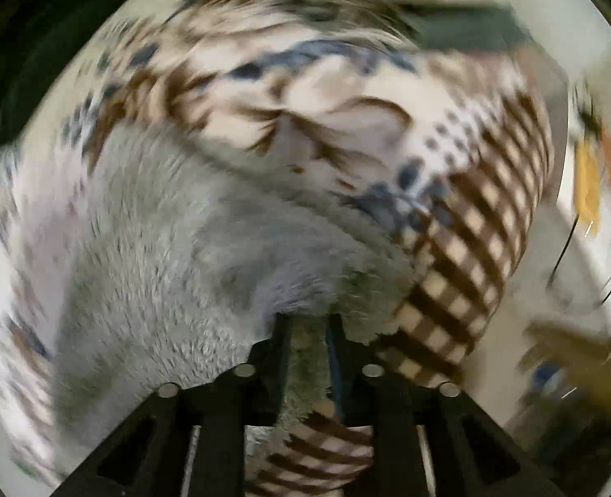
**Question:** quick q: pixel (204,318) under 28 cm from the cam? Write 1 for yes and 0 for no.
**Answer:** 1

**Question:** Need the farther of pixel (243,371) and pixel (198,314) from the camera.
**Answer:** Pixel (198,314)

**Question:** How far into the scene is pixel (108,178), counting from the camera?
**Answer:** Approx. 14.2 cm

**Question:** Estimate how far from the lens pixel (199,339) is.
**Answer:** Approx. 14.1 cm

